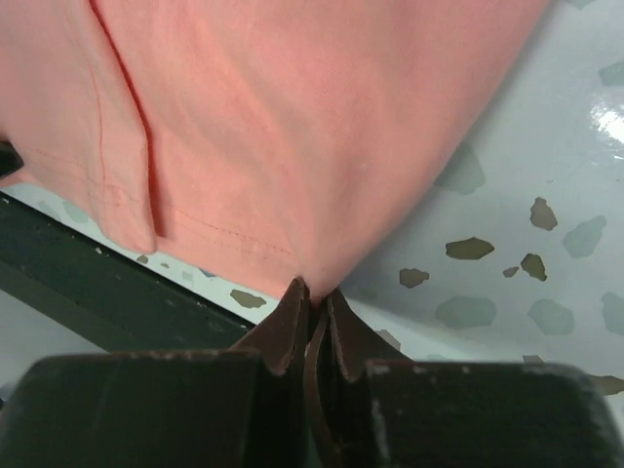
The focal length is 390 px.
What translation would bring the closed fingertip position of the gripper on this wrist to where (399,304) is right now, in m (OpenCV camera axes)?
(0.031, 0.006, -0.006)

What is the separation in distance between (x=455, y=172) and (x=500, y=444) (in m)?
0.087

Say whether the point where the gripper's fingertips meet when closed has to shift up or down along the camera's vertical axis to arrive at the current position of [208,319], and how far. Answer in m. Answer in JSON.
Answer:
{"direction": "down", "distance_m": 0.024}

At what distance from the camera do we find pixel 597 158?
89mm

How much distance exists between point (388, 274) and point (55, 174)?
15.4cm

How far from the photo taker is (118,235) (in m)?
0.162

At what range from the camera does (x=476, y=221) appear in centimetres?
11.2

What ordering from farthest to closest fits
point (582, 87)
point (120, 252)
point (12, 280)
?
point (12, 280), point (120, 252), point (582, 87)

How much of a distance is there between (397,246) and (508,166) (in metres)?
0.043

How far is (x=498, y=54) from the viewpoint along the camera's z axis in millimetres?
83

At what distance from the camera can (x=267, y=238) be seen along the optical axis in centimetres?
14.3

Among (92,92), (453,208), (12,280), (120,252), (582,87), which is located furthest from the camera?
(12,280)

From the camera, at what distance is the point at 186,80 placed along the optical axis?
0.115 metres

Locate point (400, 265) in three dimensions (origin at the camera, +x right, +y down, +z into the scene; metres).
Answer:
(0.028, 0.009, 0.132)

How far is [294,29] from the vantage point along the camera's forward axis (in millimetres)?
97

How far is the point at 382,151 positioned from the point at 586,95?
0.155 feet

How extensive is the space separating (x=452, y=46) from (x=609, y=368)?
4.43 inches

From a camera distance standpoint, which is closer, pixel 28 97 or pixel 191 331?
pixel 28 97

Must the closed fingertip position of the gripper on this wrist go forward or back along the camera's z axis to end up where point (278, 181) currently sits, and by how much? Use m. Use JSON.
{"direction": "back", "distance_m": 0.024}

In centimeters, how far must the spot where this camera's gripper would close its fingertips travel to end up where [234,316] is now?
6.3

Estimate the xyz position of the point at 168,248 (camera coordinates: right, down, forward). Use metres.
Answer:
(-0.066, 0.004, 0.167)

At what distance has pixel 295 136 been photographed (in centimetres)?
11.3

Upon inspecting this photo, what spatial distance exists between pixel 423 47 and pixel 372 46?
0.012m

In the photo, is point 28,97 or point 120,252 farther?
point 120,252

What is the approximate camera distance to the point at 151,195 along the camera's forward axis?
15.2cm

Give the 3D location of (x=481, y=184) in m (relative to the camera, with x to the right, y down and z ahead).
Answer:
(0.044, -0.015, 0.104)
